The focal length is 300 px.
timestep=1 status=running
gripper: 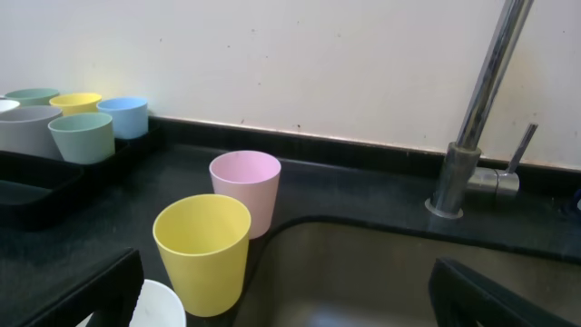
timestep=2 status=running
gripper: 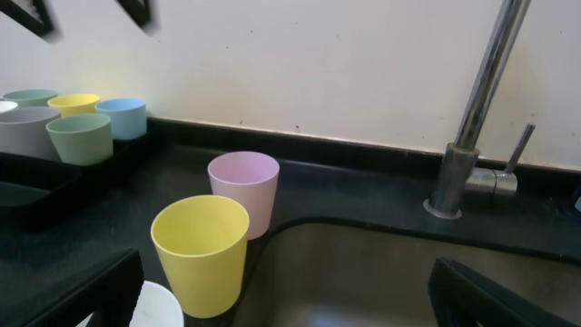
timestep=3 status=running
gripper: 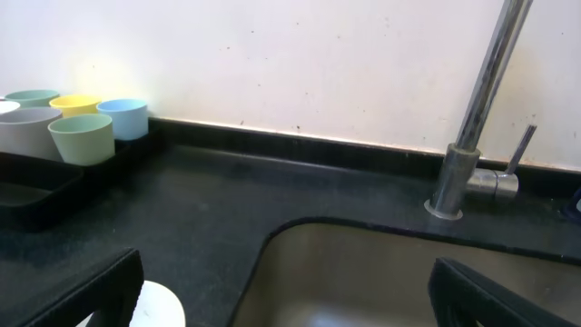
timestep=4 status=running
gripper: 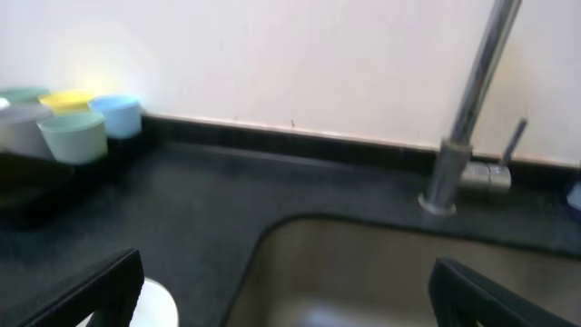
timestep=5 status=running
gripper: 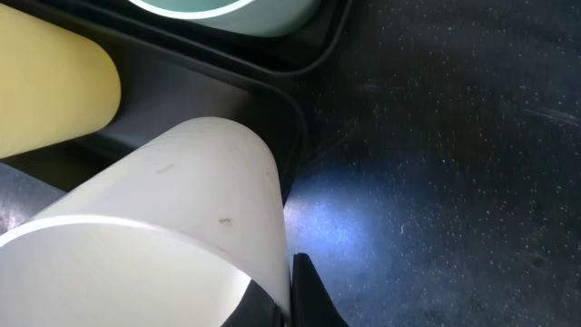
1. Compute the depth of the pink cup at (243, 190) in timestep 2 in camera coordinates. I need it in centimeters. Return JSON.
{"result_cm": 29.7}
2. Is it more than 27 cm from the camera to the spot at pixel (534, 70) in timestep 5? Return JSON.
{"result": false}
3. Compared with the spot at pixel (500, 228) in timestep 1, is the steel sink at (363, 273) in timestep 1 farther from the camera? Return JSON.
{"result": false}
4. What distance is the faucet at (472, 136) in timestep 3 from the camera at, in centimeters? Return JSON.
{"result_cm": 34.0}
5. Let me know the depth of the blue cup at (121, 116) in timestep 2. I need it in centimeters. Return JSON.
{"result_cm": 45.2}
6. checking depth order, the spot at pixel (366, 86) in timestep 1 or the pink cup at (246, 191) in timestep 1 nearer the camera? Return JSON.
{"result": "pink cup at (246, 191) in timestep 1"}
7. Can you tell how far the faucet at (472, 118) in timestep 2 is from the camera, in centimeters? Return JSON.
{"result_cm": 33.6}
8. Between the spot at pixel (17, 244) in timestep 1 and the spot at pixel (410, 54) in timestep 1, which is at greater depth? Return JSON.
{"result": "spot at pixel (410, 54) in timestep 1"}
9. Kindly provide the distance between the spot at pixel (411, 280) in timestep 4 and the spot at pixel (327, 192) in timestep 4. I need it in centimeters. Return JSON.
{"result_cm": 15.6}
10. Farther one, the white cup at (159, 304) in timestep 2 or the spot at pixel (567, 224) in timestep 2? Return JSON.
{"result": "spot at pixel (567, 224) in timestep 2"}
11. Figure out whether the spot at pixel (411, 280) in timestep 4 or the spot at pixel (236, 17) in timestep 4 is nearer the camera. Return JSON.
{"result": "spot at pixel (411, 280) in timestep 4"}
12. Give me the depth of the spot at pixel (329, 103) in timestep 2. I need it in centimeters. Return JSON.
{"result_cm": 46.7}
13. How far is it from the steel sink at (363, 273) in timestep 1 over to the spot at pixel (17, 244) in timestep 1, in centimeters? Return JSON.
{"result_cm": 36.6}
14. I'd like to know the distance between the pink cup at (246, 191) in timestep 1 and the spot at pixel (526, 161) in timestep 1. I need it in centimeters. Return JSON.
{"result_cm": 42.1}
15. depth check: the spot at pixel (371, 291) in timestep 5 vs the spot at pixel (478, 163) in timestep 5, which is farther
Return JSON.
{"result": "spot at pixel (371, 291) in timestep 5"}
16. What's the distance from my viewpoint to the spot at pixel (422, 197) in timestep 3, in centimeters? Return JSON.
{"result_cm": 41.7}
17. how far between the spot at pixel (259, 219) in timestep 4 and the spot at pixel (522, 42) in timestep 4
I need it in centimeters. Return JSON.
{"result_cm": 40.8}
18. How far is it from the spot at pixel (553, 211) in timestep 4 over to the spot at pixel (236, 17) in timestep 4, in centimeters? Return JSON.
{"result_cm": 51.4}
